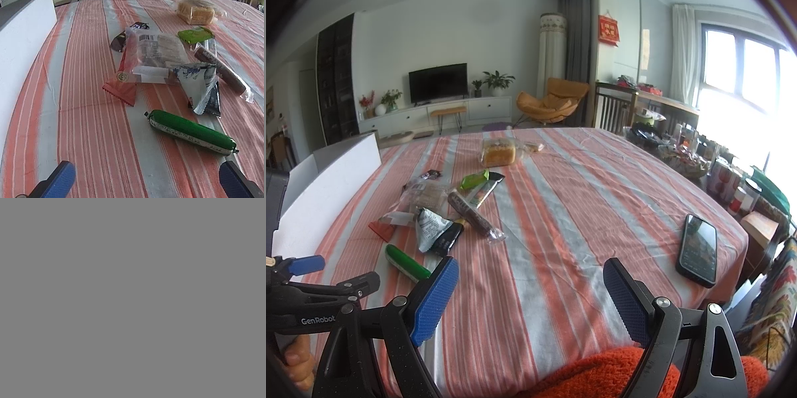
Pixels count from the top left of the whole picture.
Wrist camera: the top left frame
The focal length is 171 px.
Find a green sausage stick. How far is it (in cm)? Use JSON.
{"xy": [191, 132], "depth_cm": 16.6}
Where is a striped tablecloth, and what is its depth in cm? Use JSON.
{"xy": [102, 171], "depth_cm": 15.8}
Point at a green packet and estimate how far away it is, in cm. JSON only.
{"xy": [195, 35], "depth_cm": 28.9}
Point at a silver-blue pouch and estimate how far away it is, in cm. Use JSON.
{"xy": [199, 85], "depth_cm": 17.8}
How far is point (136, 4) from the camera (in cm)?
43.2
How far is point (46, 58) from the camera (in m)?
0.27
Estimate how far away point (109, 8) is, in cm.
41.0
